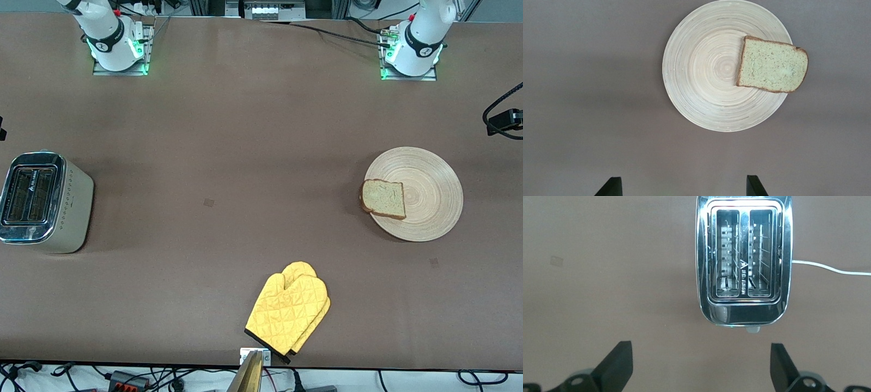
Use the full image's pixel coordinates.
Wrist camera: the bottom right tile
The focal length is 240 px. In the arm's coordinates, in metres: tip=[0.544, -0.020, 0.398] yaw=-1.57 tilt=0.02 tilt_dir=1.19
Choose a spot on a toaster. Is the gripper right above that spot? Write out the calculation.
Toaster: pixel (743, 249)
Going straight down, the gripper lands at: (713, 284)
Gap right in the picture: about 0.049 m
Gap up in the picture: about 0.055 m
Picture right, in the arm's axes = (cos(yaw), sin(yaw)) = (cos(-1.57), sin(-1.57)) = (0.001, -1.000)
Picture up, in the arm's axes = (-sin(yaw), cos(yaw)) = (1.000, 0.001)
Move = gap right * picture right + gap up * picture up = 0.049 * (0.001, -1.000) + 0.055 * (1.000, 0.001) = (0.055, -0.049) m
Target = tip + move = (0.544, -0.020) + (0.055, -0.049) = (0.599, -0.069) m
Length of the move = sqrt(0.055^2 + (-0.049)^2) = 0.074 m
Lined up (within 0.02 m)? 0.074 >= 0.02, so no
